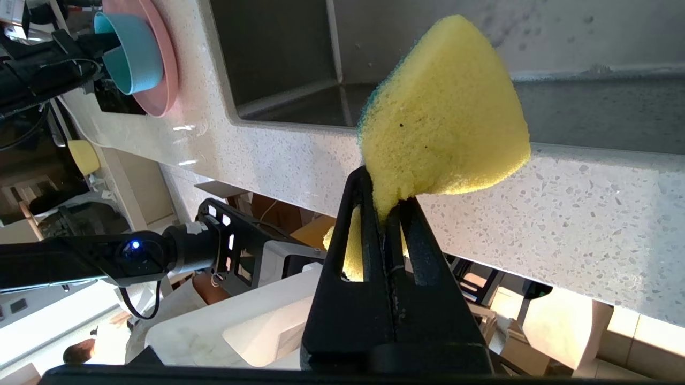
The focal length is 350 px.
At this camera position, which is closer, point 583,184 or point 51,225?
point 583,184

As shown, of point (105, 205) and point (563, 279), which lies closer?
point (563, 279)

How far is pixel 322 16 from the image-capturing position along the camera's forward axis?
557 mm

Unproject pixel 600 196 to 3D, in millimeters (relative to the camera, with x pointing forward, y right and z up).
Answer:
(205, 155, -2)

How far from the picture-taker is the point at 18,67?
47.6cm

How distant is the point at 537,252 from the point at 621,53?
0.792 ft

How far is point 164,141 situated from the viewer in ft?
2.169

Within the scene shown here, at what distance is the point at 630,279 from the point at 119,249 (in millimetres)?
594

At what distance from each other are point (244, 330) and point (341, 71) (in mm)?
432

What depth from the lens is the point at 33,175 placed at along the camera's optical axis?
1.155 meters

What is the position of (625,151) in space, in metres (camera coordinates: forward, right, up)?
(0.198, 0.164, 0.024)

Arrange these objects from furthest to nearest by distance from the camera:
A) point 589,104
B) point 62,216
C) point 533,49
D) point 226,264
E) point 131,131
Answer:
1. point 62,216
2. point 131,131
3. point 226,264
4. point 533,49
5. point 589,104

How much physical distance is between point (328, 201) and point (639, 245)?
0.266 meters

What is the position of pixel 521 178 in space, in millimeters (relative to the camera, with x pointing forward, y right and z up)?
(234, 122, 10)

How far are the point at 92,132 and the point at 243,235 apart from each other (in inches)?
30.83

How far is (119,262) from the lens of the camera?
0.511 meters

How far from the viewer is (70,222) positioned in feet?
3.597

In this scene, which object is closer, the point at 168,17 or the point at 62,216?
the point at 168,17

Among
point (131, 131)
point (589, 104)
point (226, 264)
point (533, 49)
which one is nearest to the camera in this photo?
point (589, 104)

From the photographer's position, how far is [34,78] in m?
0.486

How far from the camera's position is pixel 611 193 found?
201mm

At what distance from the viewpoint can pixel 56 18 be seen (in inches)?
31.76

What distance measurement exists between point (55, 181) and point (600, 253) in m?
1.502
